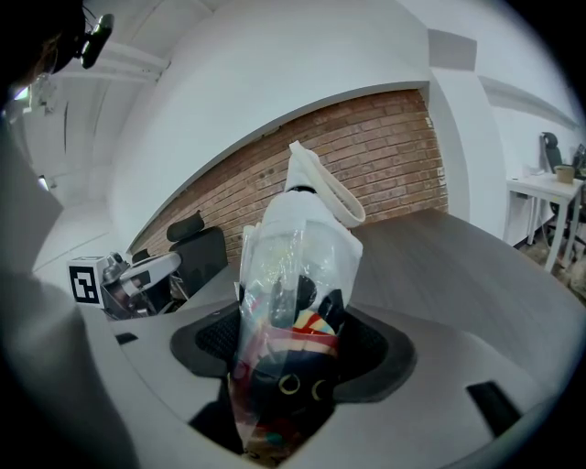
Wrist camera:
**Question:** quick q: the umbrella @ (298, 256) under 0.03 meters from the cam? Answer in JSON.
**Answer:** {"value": false}

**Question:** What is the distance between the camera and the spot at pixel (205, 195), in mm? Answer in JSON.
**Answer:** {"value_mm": 1057}

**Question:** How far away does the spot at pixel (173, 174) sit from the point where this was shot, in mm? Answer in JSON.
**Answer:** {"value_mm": 915}

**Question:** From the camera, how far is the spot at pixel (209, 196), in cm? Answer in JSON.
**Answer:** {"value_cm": 105.1}

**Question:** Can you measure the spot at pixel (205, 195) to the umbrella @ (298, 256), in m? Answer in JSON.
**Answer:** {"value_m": 1.290}

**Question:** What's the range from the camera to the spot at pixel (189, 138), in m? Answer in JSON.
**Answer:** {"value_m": 0.763}

